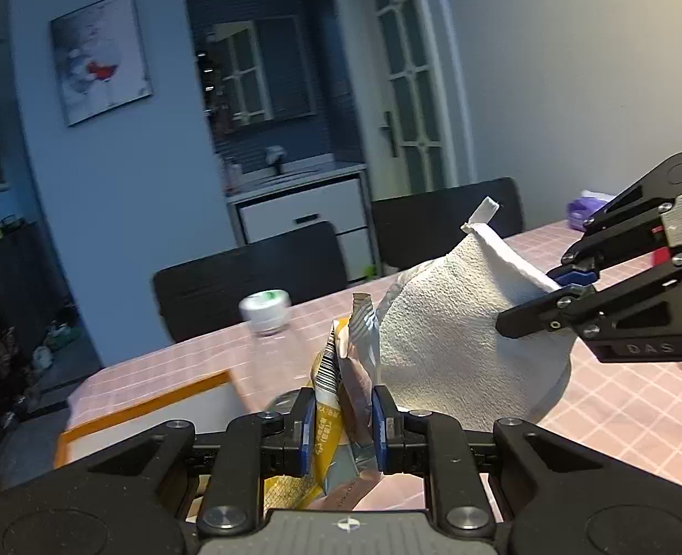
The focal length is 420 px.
Work out whether the pink checked desk at (x=651, y=416) or the spot at pixel (x=18, y=232) is the more distant one.
=> The spot at pixel (x=18, y=232)
Could you tell me how far apart the spot at pixel (x=56, y=170) and the spot at pixel (x=471, y=95) really are?
=> 1.755 m
Tell me the distance from the viewpoint to the spot at pixel (x=508, y=393).
=> 0.199 m
